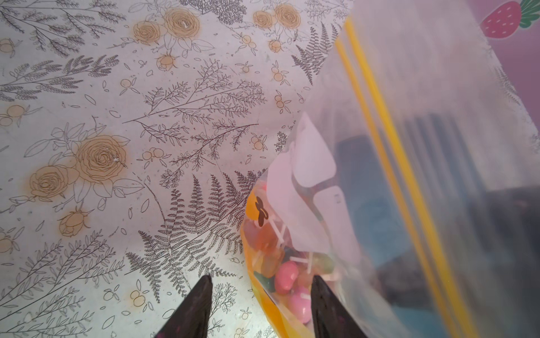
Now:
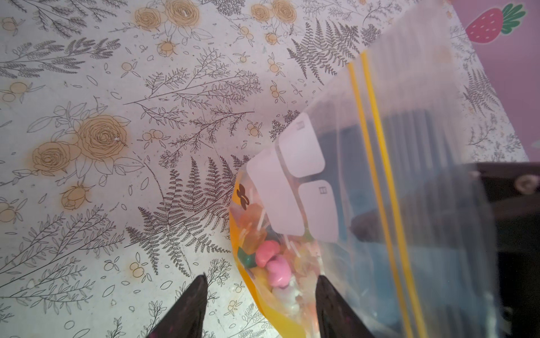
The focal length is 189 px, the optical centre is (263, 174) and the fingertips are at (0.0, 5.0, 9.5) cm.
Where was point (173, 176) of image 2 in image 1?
[174, 197]
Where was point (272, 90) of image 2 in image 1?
[277, 100]
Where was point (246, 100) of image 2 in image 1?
[250, 112]
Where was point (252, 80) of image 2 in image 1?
[256, 90]
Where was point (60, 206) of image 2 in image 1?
[58, 233]
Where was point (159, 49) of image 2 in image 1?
[159, 63]
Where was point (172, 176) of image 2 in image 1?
[173, 196]
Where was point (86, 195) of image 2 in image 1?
[85, 221]
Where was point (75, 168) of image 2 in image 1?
[73, 193]
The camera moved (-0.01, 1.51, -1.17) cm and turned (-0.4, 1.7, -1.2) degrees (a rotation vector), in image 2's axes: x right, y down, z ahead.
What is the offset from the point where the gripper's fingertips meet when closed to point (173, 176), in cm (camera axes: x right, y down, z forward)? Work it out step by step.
Same point in image 1: (174, 197)
Lens distortion: small, but non-square pixels can throw off triangulation
Depth by eye ≈ 19.3 cm
Right of the camera = (x - centre x) · depth / focal length = (173 - 263) · 19.3 / 189 = -9.2 cm
Down from the camera = (y - centre y) · depth / focal length = (176 - 174) · 19.3 / 189 = 0.2 cm
Offset = (right, down, depth) - fingertips = (-9.2, 0.2, 19.3) - (0.0, 5.0, 9.5) = (-9.2, -4.8, 9.8) cm
Would closing now pinch that exact spot? no
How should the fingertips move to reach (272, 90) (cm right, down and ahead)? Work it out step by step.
Same point in image 1: (277, 100)
Lens distortion: small
With the camera's turn undone = (277, 100) rotated by (0.4, -1.7, 1.2) degrees = (273, 99)
Shift in y = 99 - 90 = 9 px, too small to triangulate
Depth by eye ≈ 24.6 cm
Right of the camera ≈ 1.2 cm
Down from the camera ≈ -10.3 cm
Offset = (right, down, depth) - fingertips = (1.2, -10.3, 24.6) - (0.0, 5.0, 9.5) = (1.2, -15.3, 15.1) cm
Would closing now pinch that exact spot? no
